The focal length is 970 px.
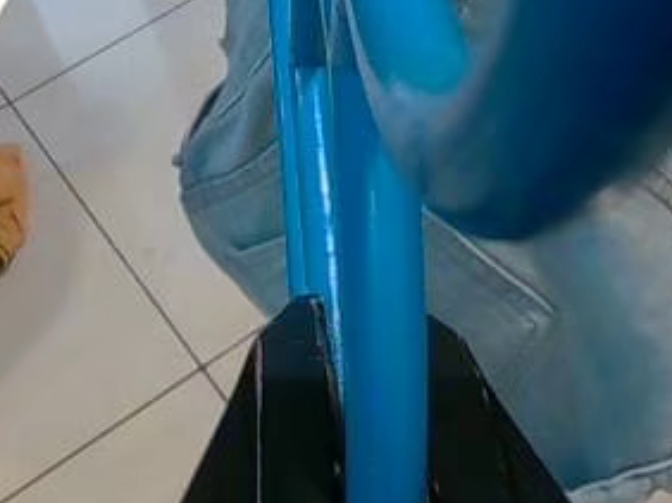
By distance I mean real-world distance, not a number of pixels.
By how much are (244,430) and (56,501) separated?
985mm

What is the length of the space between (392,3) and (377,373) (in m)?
0.027

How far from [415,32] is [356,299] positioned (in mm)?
20

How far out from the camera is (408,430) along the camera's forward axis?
0.071 m

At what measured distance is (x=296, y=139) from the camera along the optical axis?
122 mm

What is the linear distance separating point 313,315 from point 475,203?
1.21 inches

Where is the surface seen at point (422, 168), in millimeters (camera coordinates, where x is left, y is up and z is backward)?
(-6, 6, -65)

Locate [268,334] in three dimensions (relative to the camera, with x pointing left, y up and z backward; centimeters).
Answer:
(0.6, -0.7, -8.7)

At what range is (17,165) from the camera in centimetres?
124.4

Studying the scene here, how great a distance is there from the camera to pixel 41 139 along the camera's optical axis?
4.146ft

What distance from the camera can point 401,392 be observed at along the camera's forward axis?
0.071m

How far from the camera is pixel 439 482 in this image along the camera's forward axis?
0.073m

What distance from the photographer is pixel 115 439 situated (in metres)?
1.018

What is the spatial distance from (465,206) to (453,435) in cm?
2.2

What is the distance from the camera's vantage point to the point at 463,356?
0.085 metres

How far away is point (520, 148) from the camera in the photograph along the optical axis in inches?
2.23

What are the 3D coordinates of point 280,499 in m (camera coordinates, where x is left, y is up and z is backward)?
(0.004, -0.018, -0.071)
